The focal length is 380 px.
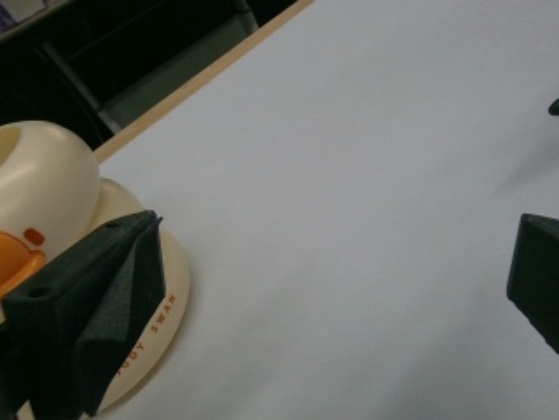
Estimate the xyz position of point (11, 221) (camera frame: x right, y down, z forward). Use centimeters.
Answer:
(-8.1, 0.3, 11.8)

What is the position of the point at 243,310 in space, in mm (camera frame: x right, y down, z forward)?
(-16, 46, 174)

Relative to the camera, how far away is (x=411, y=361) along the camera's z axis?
0.129m

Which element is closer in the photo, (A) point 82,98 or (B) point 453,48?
(B) point 453,48

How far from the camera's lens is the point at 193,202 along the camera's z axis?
0.824 feet

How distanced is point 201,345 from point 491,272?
12.4 cm

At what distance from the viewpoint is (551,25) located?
22.8 centimetres

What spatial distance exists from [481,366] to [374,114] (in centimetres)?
16.3

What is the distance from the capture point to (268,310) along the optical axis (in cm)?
16.8

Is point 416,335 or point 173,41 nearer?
point 416,335

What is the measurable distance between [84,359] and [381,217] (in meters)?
0.141

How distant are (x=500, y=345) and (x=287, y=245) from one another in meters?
0.102

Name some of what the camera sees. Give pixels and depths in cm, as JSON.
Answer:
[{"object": "container", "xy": [11, 228], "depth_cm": 11.7}]

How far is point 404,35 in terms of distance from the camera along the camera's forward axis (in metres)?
0.295

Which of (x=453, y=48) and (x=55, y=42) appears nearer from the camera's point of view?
(x=453, y=48)

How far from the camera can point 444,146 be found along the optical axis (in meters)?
0.194

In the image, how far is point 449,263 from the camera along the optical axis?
14.8 centimetres

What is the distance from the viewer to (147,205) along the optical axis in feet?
0.886
